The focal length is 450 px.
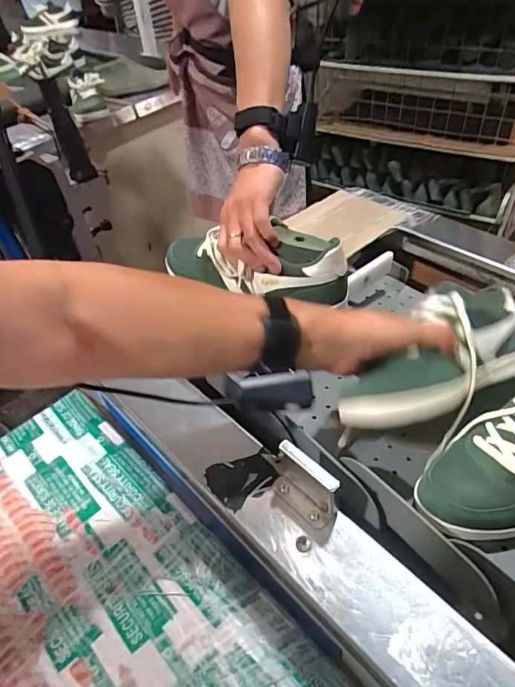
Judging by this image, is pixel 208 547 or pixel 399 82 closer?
pixel 208 547

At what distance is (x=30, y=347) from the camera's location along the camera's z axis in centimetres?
31.3

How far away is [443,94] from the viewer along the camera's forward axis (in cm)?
180.8

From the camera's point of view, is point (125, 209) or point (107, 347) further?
point (125, 209)

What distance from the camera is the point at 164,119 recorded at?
1614mm

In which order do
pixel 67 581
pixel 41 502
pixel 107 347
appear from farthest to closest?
pixel 41 502, pixel 67 581, pixel 107 347

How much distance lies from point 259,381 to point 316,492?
0.122 m

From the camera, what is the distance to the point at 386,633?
1.104 feet

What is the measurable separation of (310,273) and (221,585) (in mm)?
373

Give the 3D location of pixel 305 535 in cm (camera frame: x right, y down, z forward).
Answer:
(4.5, 17.8, 40.1)

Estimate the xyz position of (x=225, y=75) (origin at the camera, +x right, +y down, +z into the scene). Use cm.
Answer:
(-6.6, -56.8, 104.6)

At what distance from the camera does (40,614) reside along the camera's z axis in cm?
45.1

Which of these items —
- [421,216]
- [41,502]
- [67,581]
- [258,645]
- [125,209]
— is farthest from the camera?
[125,209]

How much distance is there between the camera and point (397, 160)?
172.3 cm

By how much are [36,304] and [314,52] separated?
1014mm

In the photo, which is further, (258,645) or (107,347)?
(258,645)

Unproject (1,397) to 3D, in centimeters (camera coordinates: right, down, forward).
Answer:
(-90.2, 20.0, 163.0)

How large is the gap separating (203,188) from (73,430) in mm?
869

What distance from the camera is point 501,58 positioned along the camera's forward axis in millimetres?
1533

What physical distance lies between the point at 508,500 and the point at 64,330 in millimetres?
400

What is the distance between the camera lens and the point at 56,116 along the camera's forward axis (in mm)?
1210

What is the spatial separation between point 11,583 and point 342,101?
7.369 ft

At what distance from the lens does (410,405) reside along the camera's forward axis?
1.352 ft
